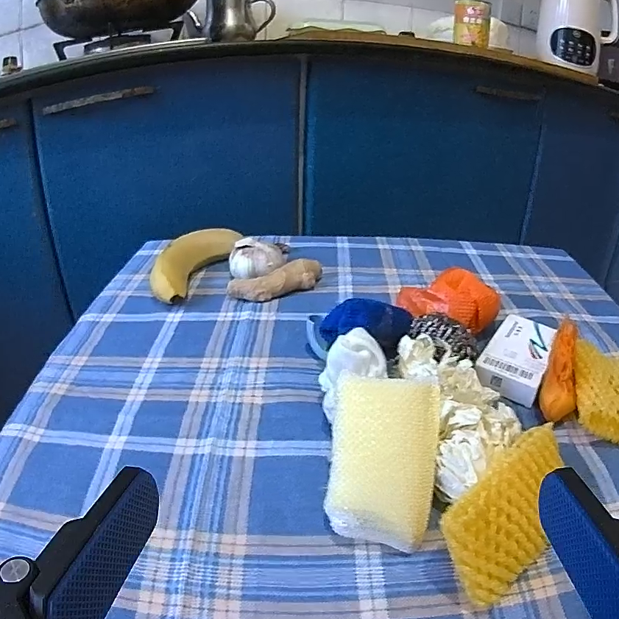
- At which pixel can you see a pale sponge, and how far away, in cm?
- [382, 455], 21.5 centimeters
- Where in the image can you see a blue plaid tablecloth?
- [216, 397]
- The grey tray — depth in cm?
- No grey tray visible
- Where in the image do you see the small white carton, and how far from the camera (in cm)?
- [514, 360], 31.9 centimeters
